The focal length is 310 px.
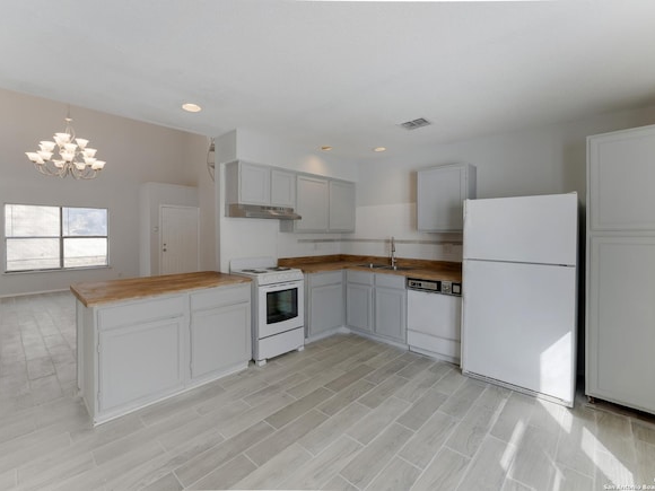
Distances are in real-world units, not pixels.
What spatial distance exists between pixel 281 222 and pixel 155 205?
4576mm

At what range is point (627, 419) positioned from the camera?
86.0 inches

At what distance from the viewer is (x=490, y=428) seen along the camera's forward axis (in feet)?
6.99

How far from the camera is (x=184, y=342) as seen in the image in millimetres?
2694

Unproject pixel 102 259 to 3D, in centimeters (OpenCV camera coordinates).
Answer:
(-536, 32, 766)

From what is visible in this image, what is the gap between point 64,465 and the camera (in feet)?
6.19

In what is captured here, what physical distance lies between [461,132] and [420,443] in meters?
3.01

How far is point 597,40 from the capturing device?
1694mm

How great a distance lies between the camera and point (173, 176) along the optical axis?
8.46 m

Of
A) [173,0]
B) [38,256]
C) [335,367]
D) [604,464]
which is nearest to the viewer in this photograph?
[173,0]

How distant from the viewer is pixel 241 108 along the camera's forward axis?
283 centimetres

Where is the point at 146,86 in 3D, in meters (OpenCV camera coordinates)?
(-1.35, -1.19, 2.38)

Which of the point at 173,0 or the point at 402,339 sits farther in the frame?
the point at 402,339

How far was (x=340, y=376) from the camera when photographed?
2.96 m

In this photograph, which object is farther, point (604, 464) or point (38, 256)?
point (38, 256)

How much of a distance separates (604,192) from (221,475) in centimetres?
323

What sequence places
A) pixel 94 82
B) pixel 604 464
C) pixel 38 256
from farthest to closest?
pixel 38 256, pixel 94 82, pixel 604 464

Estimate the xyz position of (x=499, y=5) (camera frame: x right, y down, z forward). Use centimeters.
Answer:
(83, -116, 145)

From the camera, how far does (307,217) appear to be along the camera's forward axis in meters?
4.17

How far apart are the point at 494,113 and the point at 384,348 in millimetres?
2722

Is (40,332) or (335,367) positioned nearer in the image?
(335,367)

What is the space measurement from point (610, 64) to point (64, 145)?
670 cm

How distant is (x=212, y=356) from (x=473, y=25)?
3110 mm
